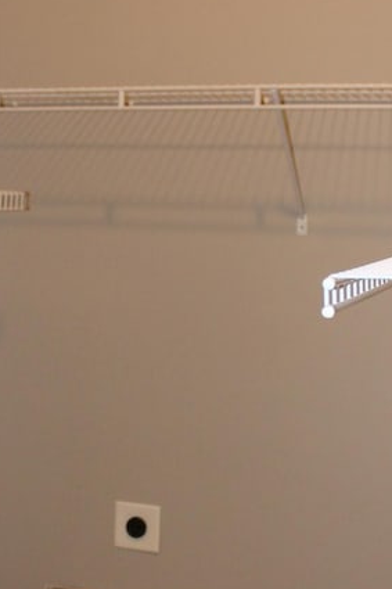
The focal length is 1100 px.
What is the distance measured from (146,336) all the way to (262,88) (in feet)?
2.20

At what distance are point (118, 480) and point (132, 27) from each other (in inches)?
39.3

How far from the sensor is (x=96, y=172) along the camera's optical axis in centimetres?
242

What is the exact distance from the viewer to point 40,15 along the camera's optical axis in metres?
2.44

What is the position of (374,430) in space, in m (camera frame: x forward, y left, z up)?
(2.28, -0.37, -0.28)

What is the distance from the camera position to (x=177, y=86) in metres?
2.14

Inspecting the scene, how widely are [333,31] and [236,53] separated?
0.21 m

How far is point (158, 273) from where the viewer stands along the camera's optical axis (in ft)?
7.84

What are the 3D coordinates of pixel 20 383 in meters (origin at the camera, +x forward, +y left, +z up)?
(2.51, 0.40, -0.20)

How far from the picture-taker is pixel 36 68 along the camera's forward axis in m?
2.45

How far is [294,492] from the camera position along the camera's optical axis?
2.34 metres

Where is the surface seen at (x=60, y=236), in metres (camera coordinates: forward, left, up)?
(2.45, 0.30, 0.13)

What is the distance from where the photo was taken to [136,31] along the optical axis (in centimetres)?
237

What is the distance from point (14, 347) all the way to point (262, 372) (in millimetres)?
585

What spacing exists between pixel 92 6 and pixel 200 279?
2.11 feet

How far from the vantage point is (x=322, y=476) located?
2.32m

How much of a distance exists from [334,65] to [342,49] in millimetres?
37

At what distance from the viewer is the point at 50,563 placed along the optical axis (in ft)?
8.27
